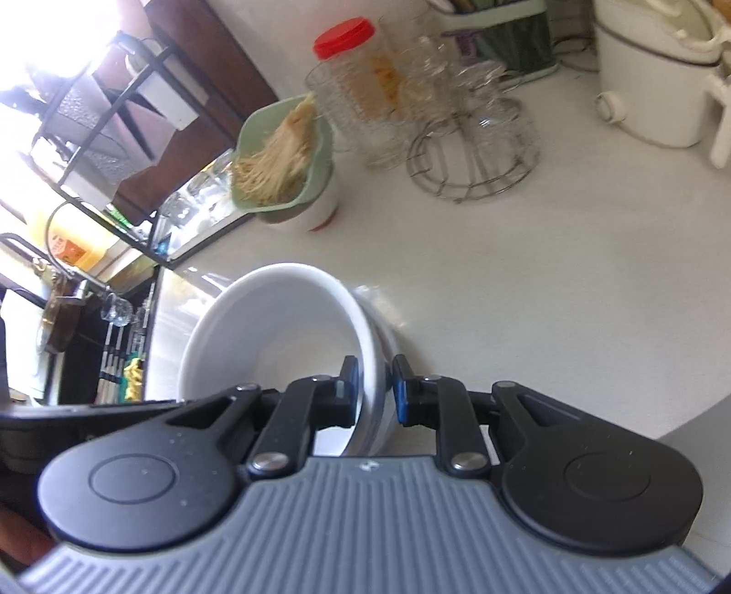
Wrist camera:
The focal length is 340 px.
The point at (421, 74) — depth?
Approx. 0.33 metres
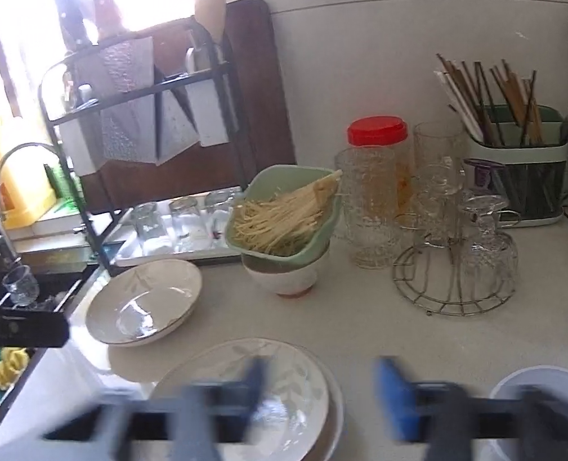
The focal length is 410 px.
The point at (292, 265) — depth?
Approx. 0.47 metres
